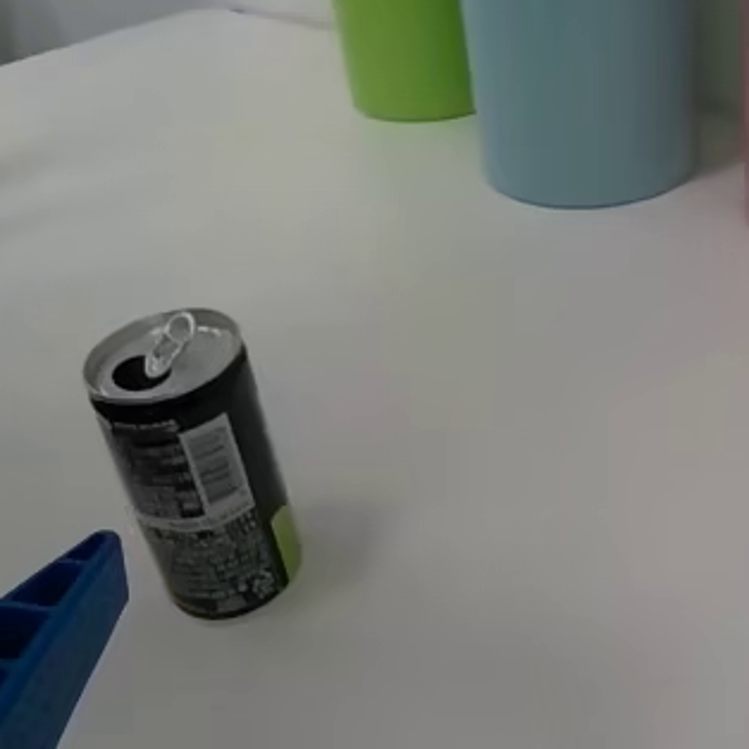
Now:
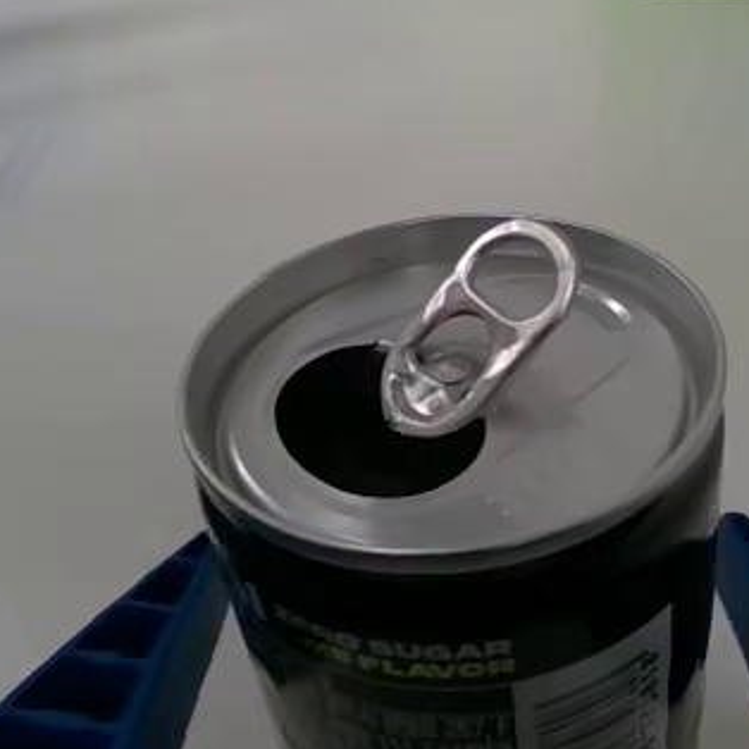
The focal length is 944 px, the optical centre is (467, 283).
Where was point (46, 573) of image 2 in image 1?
[17, 500]
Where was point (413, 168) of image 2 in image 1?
[215, 266]
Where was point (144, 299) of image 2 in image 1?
[50, 364]
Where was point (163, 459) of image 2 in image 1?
[72, 443]
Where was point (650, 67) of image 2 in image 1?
[374, 181]
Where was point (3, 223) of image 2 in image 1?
out of view
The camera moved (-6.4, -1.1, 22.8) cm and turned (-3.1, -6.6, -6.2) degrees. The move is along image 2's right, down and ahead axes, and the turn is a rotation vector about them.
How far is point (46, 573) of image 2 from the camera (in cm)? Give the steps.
Same point in image 1: (17, 500)
Lens distortion: small
Without the rotation = (17, 500) rotated by (3.1, 6.6, 6.2) degrees = (131, 397)
Parallax in y = 397 - 573 = -176 px
Pixels from centre = 397 - 283 = 114 px
Depth = (focal length * move down - pixels from centre * move ahead) / parallax = (944 * (-1.1) - 114 * 22.8) / (-176) = (-1038.4 - 2599.2) / (-176) = -3637.6 / (-176) = 20.7 cm
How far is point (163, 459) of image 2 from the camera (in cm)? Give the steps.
Same point in image 1: (72, 443)
Lens distortion: small
Without the rotation = (72, 443) rotated by (3.1, 6.6, 6.2) degrees = (185, 350)
Parallax in y = 350 - 459 = -109 px
Pixels from centre = 350 - 283 = 67 px
Depth = (focal length * move down - pixels from centre * move ahead) / parallax = (944 * (-1.1) - 67 * 22.8) / (-109) = (-1038.4 - 1527.6) / (-109) = -2566 / (-109) = 23.5 cm
